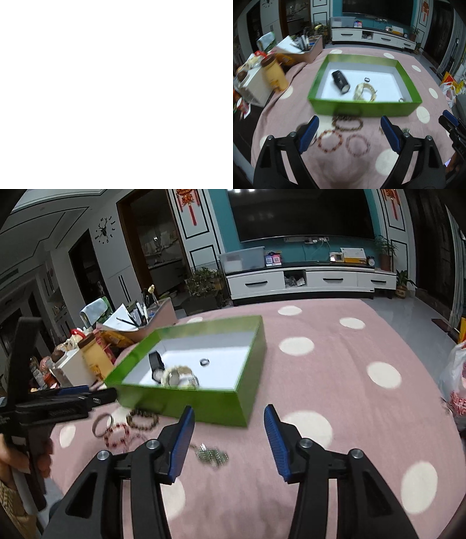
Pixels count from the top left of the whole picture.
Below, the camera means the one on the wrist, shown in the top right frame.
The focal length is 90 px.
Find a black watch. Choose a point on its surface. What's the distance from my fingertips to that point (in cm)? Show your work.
Where the fingertips would meet: at (349, 115), depth ≈ 13.1 cm
Black watch: at (340, 82), depth ≈ 25.1 cm
Forward = object depth − fingertip depth = 25.1 − 13.1 = 12.0 cm
Right of the fingertips ≈ -2.4 cm
Down from the fingertips ≈ -6.3 cm
Total distance = √(forward² + right² + down²) = √(12.0² + (-2.4)² + (-6.3)²) = 13.8 cm
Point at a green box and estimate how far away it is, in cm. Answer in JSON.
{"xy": [364, 108], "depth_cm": 18.8}
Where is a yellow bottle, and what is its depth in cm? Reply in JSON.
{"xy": [273, 75], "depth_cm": 21.5}
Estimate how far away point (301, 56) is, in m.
0.349
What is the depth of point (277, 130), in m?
0.176
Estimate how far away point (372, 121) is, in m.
0.219
